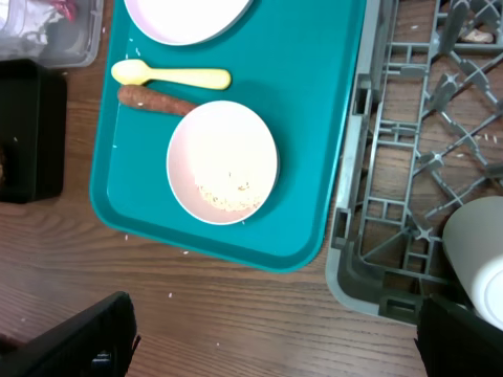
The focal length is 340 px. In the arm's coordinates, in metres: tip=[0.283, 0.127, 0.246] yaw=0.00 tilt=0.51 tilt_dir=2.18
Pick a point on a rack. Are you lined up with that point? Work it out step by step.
Rack: pixel (489, 115)
Going straight down, the gripper lands at: (345, 230)
Error right in the picture ≈ 0.116 m
Error up in the picture ≈ 0.096 m
Picture right, in the arm's axes = (cos(yaw), sin(yaw)) = (cos(0.00), sin(0.00)) = (1.000, 0.000)
Picture up, in the arm's axes = (-sin(yaw), cos(yaw)) = (0.000, 1.000)
Move = error right × picture right + error up × picture up = 0.116 × (1.000, 0.000) + 0.096 × (0.000, 1.000) = (0.116, 0.096) m
Target = tip + move = (0.283, 0.127) + (0.116, 0.096) = (0.399, 0.223) m
Length of the move = √(0.116² + 0.096²) = 0.151 m
Lined up (within 0.02 m)? 0.151 ≥ 0.02, so no
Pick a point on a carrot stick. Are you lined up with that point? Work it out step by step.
Carrot stick: pixel (157, 100)
Going straight down, the gripper lands at: (345, 230)
Error right in the picture ≈ -0.216 m
Error up in the picture ≈ 0.129 m
Picture right, in the arm's axes = (cos(yaw), sin(yaw)) = (cos(0.00), sin(0.00)) = (1.000, 0.000)
Picture up, in the arm's axes = (-sin(yaw), cos(yaw)) = (0.000, 1.000)
Move = error right × picture right + error up × picture up = -0.216 × (1.000, 0.000) + 0.129 × (0.000, 1.000) = (-0.216, 0.129) m
Target = tip + move = (0.283, 0.127) + (-0.216, 0.129) = (0.067, 0.256) m
Length of the move = √((-0.216)² + 0.129²) = 0.252 m
Lined up (within 0.02 m)? 0.252 ≥ 0.02, so no
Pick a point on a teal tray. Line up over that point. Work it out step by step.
Teal tray: pixel (311, 125)
Going straight down, the gripper lands at: (345, 230)
Error right in the picture ≈ -0.044 m
Error up in the picture ≈ 0.095 m
Picture right, in the arm's axes = (cos(yaw), sin(yaw)) = (cos(0.00), sin(0.00)) = (1.000, 0.000)
Picture up, in the arm's axes = (-sin(yaw), cos(yaw)) = (0.000, 1.000)
Move = error right × picture right + error up × picture up = -0.044 × (1.000, 0.000) + 0.095 × (0.000, 1.000) = (-0.044, 0.095) m
Target = tip + move = (0.283, 0.127) + (-0.044, 0.095) = (0.239, 0.222) m
Length of the move = √((-0.044)² + 0.095²) = 0.105 m
Lined up already (within 0.02 m)? 0.105 ≥ 0.02, so no
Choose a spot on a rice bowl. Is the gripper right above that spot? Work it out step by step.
Rice bowl: pixel (221, 162)
Going straight down, the gripper lands at: (345, 230)
Error right in the picture ≈ -0.138 m
Error up in the picture ≈ 0.057 m
Picture right, in the arm's axes = (cos(yaw), sin(yaw)) = (cos(0.00), sin(0.00)) = (1.000, 0.000)
Picture up, in the arm's axes = (-sin(yaw), cos(yaw)) = (0.000, 1.000)
Move = error right × picture right + error up × picture up = -0.138 × (1.000, 0.000) + 0.057 × (0.000, 1.000) = (-0.138, 0.057) m
Target = tip + move = (0.283, 0.127) + (-0.138, 0.057) = (0.145, 0.184) m
Length of the move = √((-0.138)² + 0.057²) = 0.149 m
Lined up (within 0.02 m)? 0.149 ≥ 0.02, so no
